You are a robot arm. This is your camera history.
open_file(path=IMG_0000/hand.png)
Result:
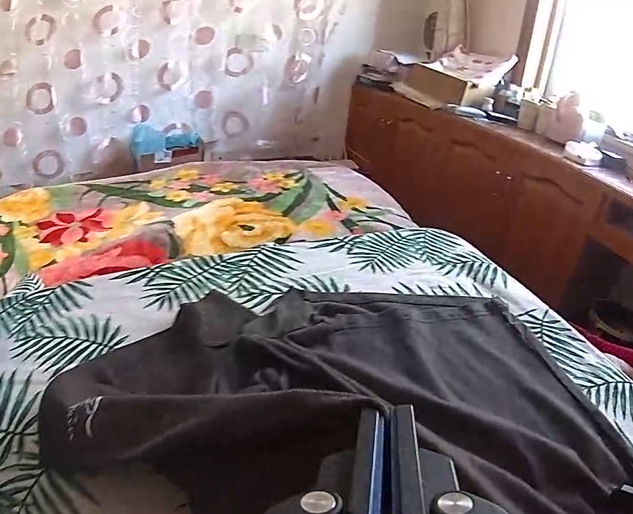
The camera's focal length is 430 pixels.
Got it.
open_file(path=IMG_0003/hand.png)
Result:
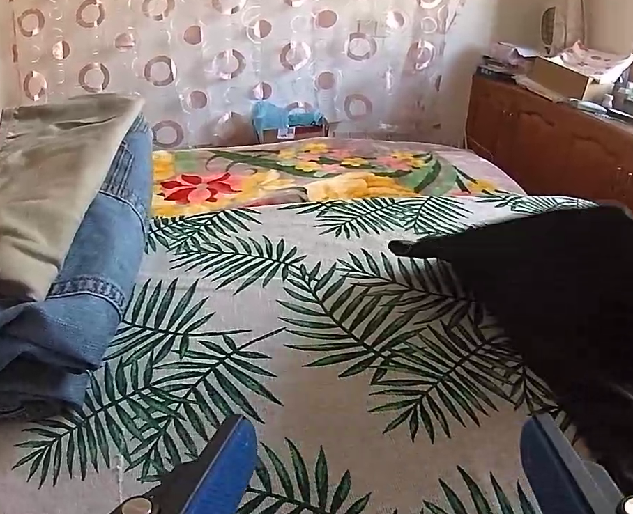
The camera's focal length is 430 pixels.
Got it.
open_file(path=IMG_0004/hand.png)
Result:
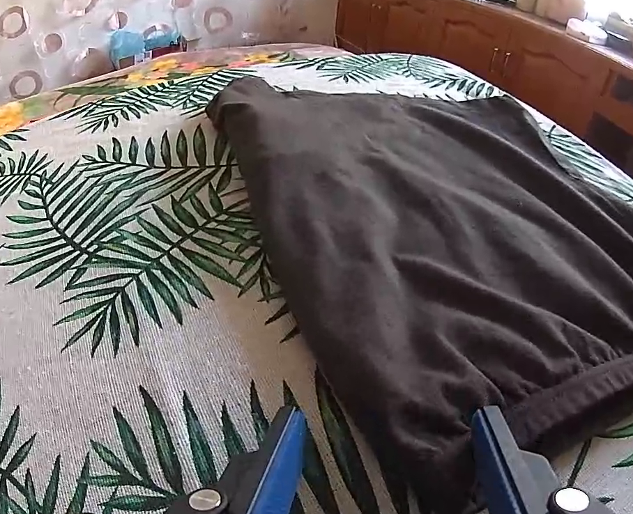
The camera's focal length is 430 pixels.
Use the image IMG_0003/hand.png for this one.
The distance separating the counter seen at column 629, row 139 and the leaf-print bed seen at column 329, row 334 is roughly 1.52 meters.
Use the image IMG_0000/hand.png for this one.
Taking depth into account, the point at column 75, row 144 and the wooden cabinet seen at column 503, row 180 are 1.80 meters apart.
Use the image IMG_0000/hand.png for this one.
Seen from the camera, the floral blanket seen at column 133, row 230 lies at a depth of 1.00 meters.
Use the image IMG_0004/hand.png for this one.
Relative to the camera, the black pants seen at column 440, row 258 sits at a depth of 0.17 meters.
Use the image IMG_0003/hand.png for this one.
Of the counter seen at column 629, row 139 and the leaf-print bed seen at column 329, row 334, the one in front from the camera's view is the leaf-print bed.
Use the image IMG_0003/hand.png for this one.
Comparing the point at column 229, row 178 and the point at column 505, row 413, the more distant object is the point at column 229, row 178.
